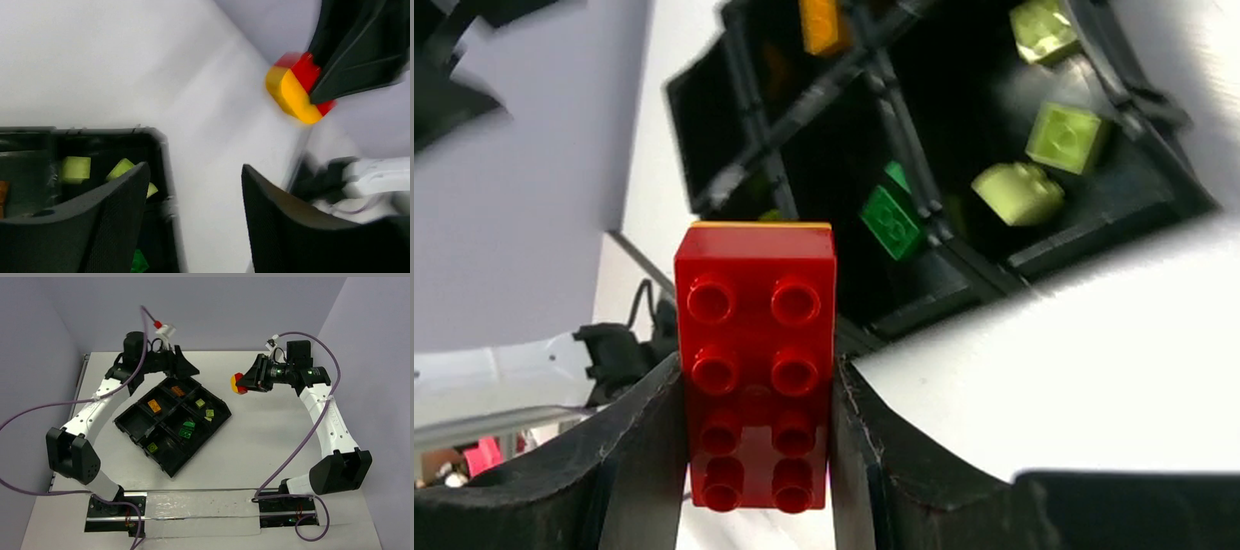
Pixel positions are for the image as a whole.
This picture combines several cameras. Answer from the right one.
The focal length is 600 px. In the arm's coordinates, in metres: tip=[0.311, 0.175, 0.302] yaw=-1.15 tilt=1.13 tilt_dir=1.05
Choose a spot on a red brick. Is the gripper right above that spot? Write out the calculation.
Red brick: pixel (757, 386)
Going straight down, the gripper lands at: (1183, 306)
Offset right in the image ≈ 0.012 m, after correcting for the viewing angle (in raw pixels, the point is left of the landing spot)
Offset up in the image ≈ -0.002 m
Image right, in the arm's axes = (cos(yaw), sin(yaw)) = (cos(-1.15), sin(-1.15)) = (0.408, -0.913)
Image up, in the arm's axes = (-sin(yaw), cos(yaw)) = (0.913, 0.408)
Move = offset right × image right + offset up × image up = 0.012 × (0.408, -0.913) + (-0.002) × (0.913, 0.408) = (0.003, -0.012) m
New position = tip + move = (0.311, 0.175) + (0.003, -0.012) = (0.314, 0.163) m
Distance to move = √(0.003² + (-0.012)²) = 0.012 m
Lined up (within 0.02 m)? 0.012 < 0.02, so yes
